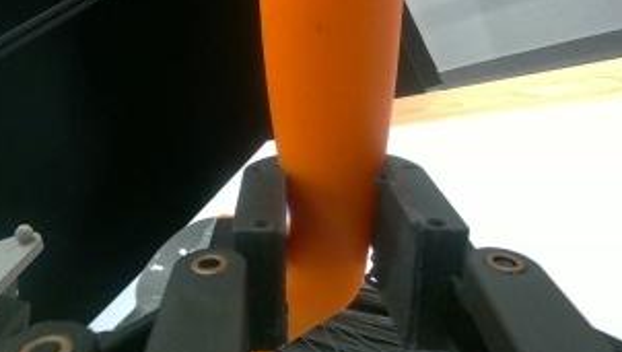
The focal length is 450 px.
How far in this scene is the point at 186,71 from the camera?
4.753 feet

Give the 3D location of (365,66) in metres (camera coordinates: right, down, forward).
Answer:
(0.010, -0.020, 0.083)

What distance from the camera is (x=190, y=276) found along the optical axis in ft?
0.219

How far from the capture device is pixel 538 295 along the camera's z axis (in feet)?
0.213

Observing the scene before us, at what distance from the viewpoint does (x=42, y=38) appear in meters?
1.164

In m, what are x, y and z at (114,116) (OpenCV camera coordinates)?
(-0.583, -0.177, 1.294)

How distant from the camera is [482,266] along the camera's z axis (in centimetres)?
7.1

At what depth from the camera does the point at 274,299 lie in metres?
0.077

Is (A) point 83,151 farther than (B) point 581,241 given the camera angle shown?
Yes

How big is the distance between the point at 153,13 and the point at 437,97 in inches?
44.27

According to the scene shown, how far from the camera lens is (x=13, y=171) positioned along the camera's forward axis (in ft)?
3.685

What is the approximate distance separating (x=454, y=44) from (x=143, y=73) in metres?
1.280

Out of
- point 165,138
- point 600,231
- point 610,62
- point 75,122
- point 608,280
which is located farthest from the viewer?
point 165,138

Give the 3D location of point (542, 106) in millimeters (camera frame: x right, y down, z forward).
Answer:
(214, -65, 422)

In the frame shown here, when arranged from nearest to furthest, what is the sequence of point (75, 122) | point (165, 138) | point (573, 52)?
point (75, 122) → point (165, 138) → point (573, 52)

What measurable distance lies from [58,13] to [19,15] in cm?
9.5

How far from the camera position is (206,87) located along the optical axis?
4.917 feet

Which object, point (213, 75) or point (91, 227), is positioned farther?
point (213, 75)

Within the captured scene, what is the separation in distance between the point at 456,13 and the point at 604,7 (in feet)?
1.640

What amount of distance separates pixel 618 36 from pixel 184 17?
57.42 inches

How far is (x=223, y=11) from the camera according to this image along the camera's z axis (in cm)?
153.6

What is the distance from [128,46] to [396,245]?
1420mm

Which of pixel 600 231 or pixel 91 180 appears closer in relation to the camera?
pixel 600 231
